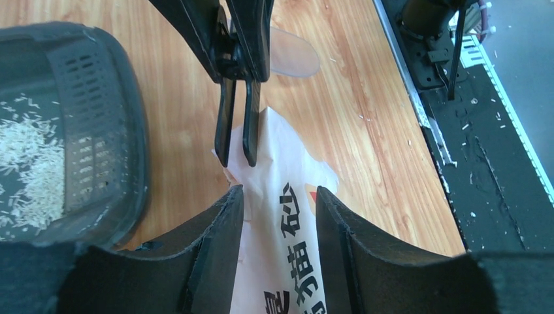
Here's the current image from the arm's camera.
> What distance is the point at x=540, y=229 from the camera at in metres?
approximately 0.322 meters
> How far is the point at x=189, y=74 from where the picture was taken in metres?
approximately 0.374 meters
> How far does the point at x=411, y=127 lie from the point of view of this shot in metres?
approximately 0.362 meters
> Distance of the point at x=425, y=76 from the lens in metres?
approximately 0.376 meters
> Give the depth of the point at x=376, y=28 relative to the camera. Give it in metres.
approximately 0.409 meters
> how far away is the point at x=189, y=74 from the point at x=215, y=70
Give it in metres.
approximately 0.264 meters
